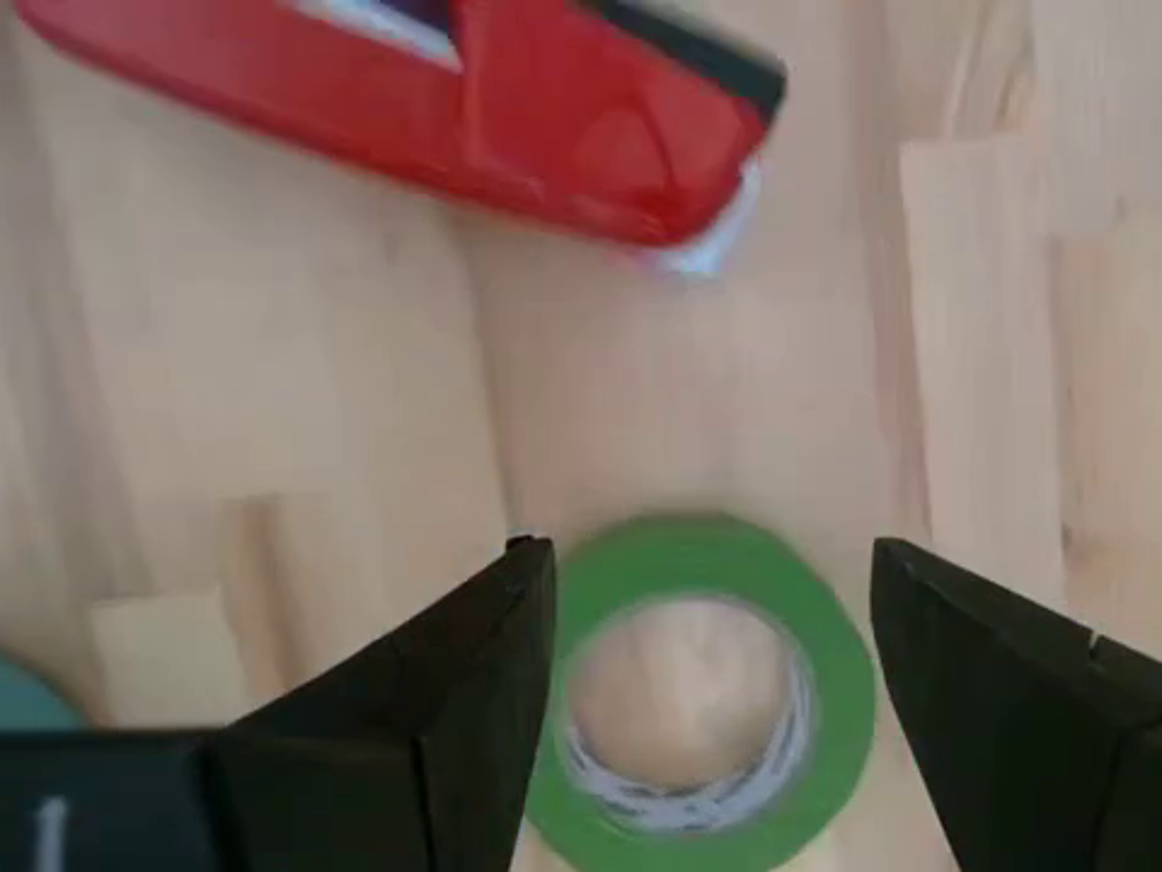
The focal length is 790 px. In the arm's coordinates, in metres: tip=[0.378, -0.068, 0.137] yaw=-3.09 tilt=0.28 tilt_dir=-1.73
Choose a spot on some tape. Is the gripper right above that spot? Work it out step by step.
Tape: pixel (725, 827)
Going straight down, the gripper lands at: (656, 471)
Offset right in the image: about 0.019 m
Offset up in the image: about -0.106 m
Image right, in the arm's axes = (cos(yaw), sin(yaw)) = (cos(-3.09), sin(-3.09)) = (-0.999, -0.052)
Image up, in the arm's axes = (-sin(yaw), cos(yaw)) = (0.052, -0.999)
Move = offset right * image right + offset up * image up = 0.019 * (-0.999, -0.052) + (-0.106) * (0.052, -0.999) = (-0.024, 0.105) m
Goal = tip + move = (0.378, -0.068) + (-0.024, 0.105) = (0.354, 0.037) m
Distance to move = sqrt((-0.024)^2 + 0.105^2) = 0.108 m
Lined up (within 0.02 m)? 0.108 >= 0.02, so no
